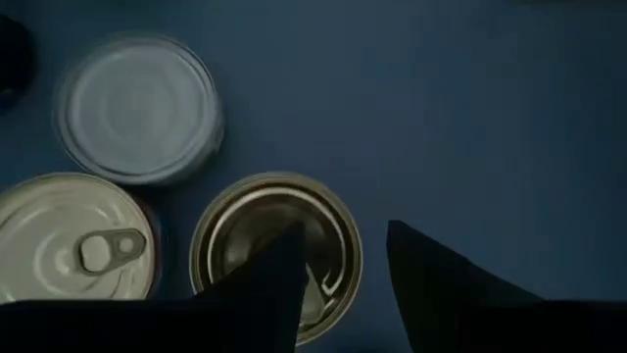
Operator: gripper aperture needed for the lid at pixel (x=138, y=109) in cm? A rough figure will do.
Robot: 8
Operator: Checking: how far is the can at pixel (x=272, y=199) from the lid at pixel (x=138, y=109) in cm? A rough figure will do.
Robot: 9
